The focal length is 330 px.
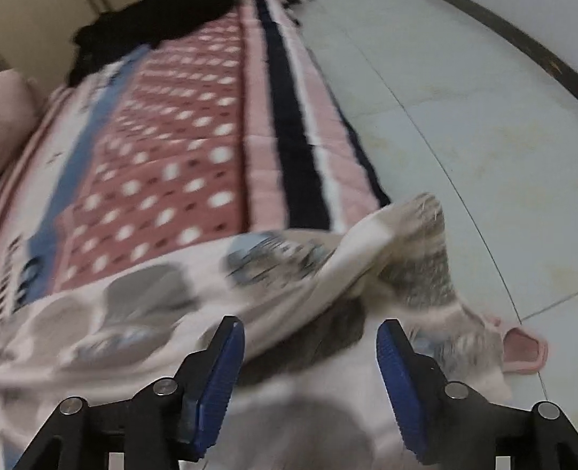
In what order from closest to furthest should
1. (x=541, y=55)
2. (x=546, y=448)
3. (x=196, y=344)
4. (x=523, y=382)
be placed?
(x=546, y=448), (x=196, y=344), (x=523, y=382), (x=541, y=55)

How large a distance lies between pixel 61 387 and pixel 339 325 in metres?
0.227

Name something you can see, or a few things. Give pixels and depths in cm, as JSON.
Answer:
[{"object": "patterned pants", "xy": [155, 306], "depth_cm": 22.8}, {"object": "pink slipper", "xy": [522, 349], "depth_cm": 53.3}]

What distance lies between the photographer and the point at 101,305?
0.265 metres

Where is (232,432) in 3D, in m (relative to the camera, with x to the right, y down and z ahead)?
(-0.034, 0.115, 0.166)

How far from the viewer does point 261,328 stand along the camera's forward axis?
7.37 inches

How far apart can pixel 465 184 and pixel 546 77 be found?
819 millimetres

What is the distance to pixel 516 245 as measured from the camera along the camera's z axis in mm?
697

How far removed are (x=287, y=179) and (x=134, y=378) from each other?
199 mm

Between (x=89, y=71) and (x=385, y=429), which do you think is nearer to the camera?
(x=385, y=429)

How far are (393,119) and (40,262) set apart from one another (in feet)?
3.576

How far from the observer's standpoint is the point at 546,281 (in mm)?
621

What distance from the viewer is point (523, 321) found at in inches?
23.47

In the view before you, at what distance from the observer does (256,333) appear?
0.186m

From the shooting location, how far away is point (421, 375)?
0.079 m

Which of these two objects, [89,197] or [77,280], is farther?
[89,197]

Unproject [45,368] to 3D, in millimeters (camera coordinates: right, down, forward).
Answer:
(-254, 134, 250)

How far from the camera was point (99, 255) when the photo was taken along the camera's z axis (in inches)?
12.10
